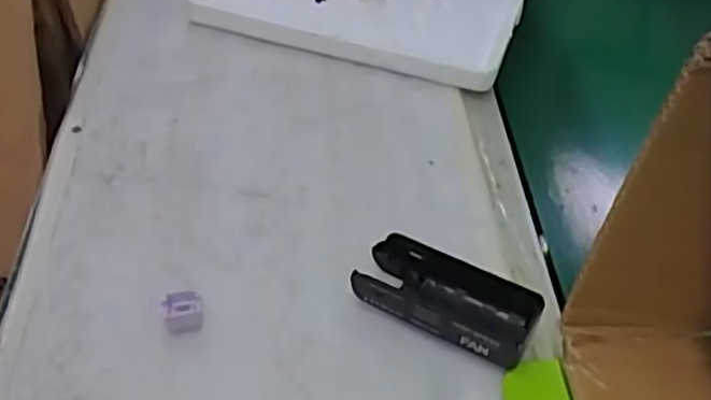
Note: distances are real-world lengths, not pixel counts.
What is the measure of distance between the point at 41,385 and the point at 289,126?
0.248m

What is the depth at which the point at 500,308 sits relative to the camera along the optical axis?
1.488 ft

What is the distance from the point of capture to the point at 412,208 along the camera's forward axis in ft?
1.707

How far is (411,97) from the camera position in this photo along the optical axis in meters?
0.607

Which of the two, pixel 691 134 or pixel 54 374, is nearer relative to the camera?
pixel 691 134

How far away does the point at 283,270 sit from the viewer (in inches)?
18.72

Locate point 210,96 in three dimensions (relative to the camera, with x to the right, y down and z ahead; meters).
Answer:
(-0.113, -0.081, 0.593)

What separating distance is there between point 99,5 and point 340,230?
1.189ft

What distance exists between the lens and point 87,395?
0.411 m

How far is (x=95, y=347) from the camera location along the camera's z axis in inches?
17.10

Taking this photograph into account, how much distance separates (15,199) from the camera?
1.968ft

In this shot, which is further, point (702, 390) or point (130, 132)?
point (130, 132)

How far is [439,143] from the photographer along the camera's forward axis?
563 millimetres

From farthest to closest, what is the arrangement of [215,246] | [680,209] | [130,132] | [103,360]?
[130,132] → [215,246] → [103,360] → [680,209]

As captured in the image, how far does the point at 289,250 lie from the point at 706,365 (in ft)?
0.842

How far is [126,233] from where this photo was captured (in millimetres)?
495

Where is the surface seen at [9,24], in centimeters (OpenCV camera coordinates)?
(-25.1, -12.7, 55.7)

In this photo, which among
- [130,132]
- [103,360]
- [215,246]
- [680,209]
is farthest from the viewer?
[130,132]

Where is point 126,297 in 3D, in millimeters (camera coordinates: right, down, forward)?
(-138, 58, 459)

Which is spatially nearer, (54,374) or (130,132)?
(54,374)

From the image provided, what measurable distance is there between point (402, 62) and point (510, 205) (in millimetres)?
158

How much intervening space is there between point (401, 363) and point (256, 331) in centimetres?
8.6

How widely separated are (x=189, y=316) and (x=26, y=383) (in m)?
0.092
